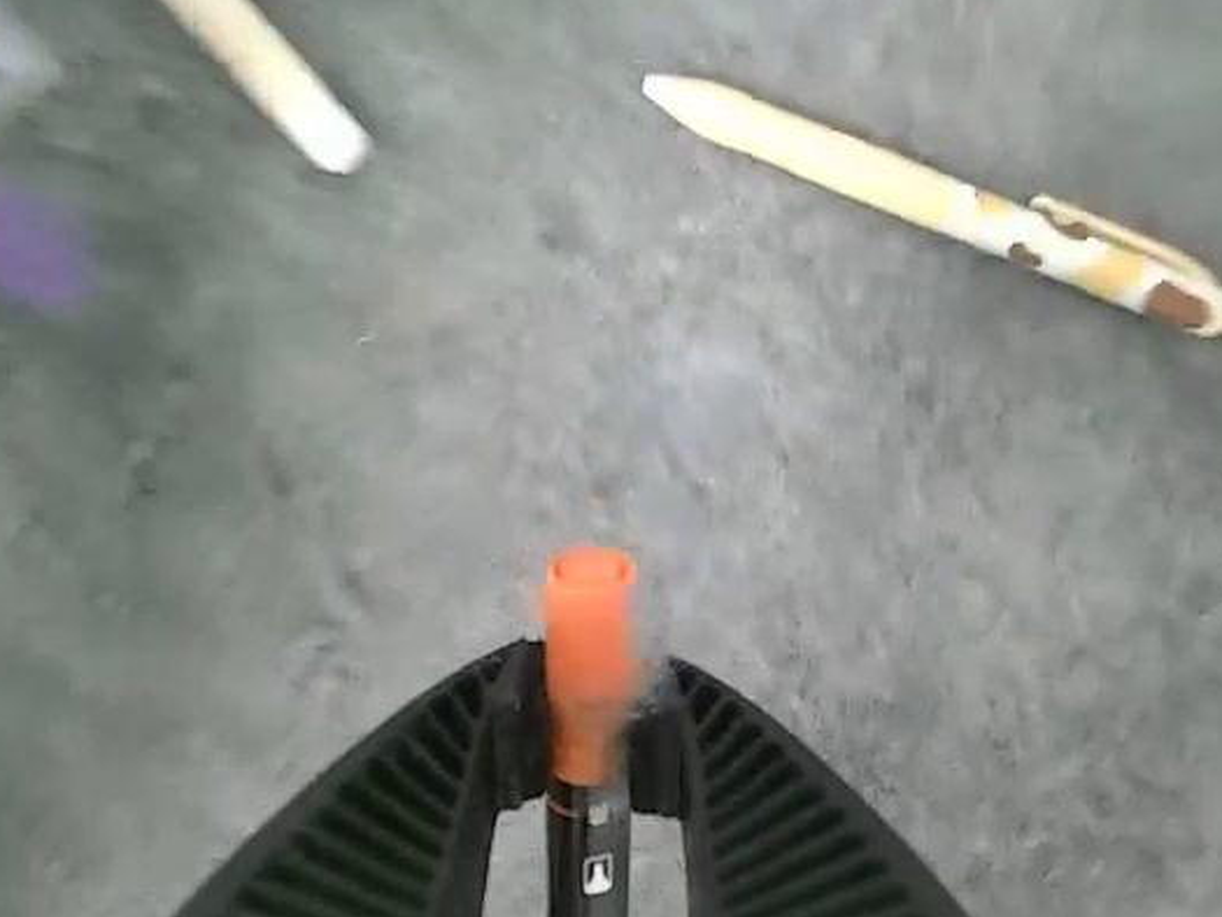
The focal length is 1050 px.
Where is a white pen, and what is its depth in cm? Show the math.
Pixel: (245, 50)
Edges: (226, 69), (272, 26)
Apparent size = sqrt((272 - 226)^2 + (69 - 26)^2) = 63 px
True size: about 1.3 cm
Distance from the camera = focal length * true size / apparent size = 1050 * 1.3 / 63 = 21.7 cm
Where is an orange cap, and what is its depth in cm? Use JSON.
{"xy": [592, 627], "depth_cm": 12.0}
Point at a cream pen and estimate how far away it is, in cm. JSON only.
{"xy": [946, 196], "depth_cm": 22.3}
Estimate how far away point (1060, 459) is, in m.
0.244
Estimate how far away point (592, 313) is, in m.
0.233
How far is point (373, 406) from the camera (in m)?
0.237
